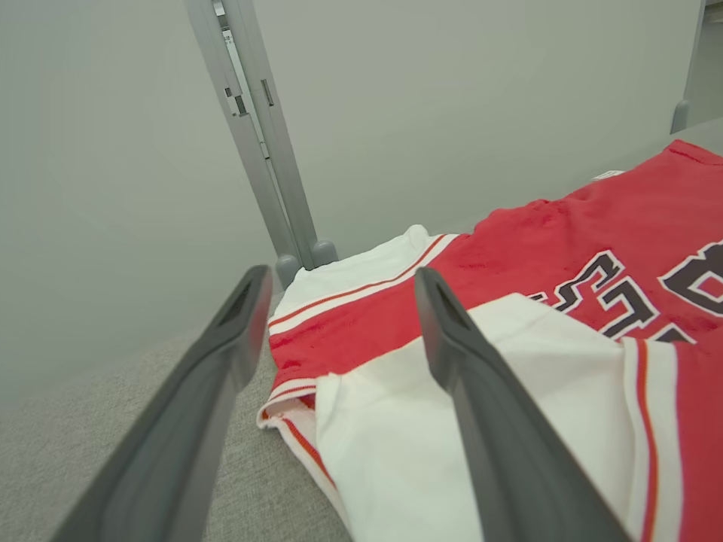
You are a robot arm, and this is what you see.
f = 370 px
The distance from the camera to the spot at <288, 53> comes out to 475 mm.
Behind the spot at <90, 207>, at a greater camera distance, sits the spot at <441, 45>, by 111 mm.
The z-distance from the camera to the spot at <376, 213> is 646 mm.
Of the spot at <91, 260> and the spot at <617, 140>, the one with the larger depth is the spot at <617, 140>.
A straight line from the spot at <90, 207> to the spot at <284, 208> would be 265 mm long.
The distance from the camera to the spot at <284, 208> is 571 mm.
The spot at <91, 260> and the spot at <288, 53> are 394 mm apart.
Going straight from the spot at <617, 140> to the spot at <441, 45> covers 517 mm.
